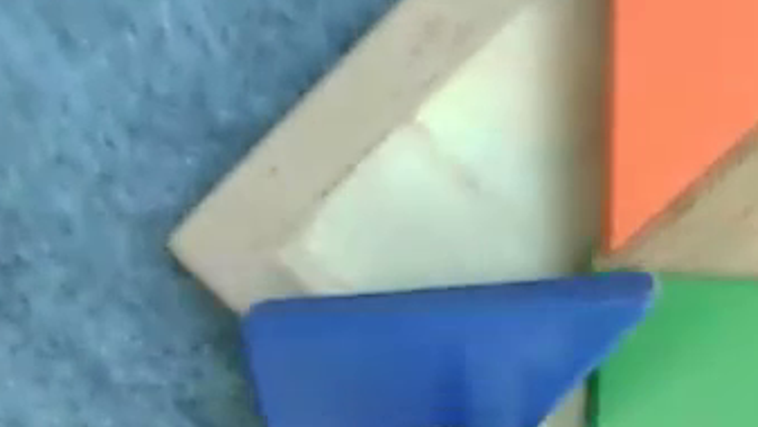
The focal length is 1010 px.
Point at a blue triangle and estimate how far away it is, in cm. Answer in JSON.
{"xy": [358, 374], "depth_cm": 12.1}
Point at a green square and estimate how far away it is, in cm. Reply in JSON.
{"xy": [734, 407], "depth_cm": 12.3}
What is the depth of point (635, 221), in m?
0.11
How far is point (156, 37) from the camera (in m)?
0.12
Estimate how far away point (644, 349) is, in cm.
12.0
